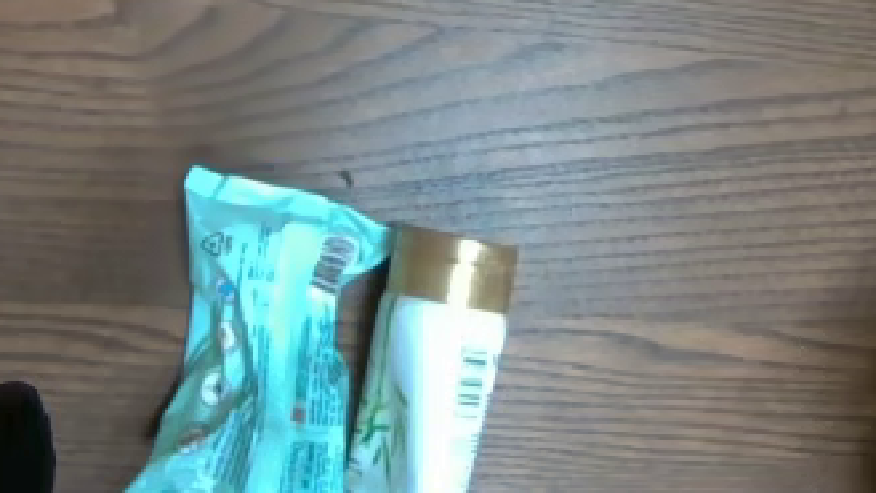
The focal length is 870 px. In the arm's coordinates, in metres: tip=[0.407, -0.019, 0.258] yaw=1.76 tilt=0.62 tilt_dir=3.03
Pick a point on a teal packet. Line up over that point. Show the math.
Teal packet: at (240, 473)
Going straight down, the gripper lands at: (353, 297)
Error right in the image ≈ -0.039 m
Error up in the image ≈ -0.060 m
Image right, in the arm's axes = (cos(yaw), sin(yaw)) = (cos(1.76), sin(1.76)) = (-0.188, 0.982)
Image up, in the arm's axes = (-sin(yaw), cos(yaw)) = (-0.982, -0.188)
Move = error right * image right + error up * image up = -0.039 * (-0.188, 0.982) + (-0.060) * (-0.982, -0.188) = (0.066, -0.027) m
Goal = tip + move = (0.407, -0.019) + (0.066, -0.027) = (0.473, -0.046) m
Distance to move = sqrt(0.066^2 + (-0.027)^2) = 0.071 m
Lined up before the move (within 0.02 m)? 0.071 >= 0.02, so no
